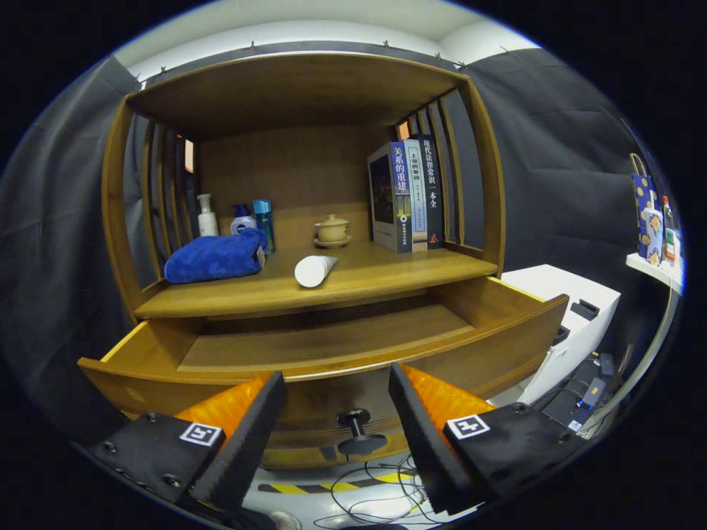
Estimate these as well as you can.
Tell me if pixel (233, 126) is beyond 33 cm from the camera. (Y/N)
Y
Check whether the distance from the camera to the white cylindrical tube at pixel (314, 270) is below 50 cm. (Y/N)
Y
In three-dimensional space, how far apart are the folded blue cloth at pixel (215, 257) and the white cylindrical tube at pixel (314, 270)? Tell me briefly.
It's about 18.4 cm.
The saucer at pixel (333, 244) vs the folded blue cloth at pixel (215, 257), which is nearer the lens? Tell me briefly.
Pretty sure it's the folded blue cloth.
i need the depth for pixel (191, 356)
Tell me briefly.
32.1 cm or so.
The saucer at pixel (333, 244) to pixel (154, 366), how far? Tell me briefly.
I'd say 45.6 cm.
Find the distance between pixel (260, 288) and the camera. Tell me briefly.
It's about 30.9 cm away.
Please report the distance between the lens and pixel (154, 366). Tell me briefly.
I'd say 21.3 cm.
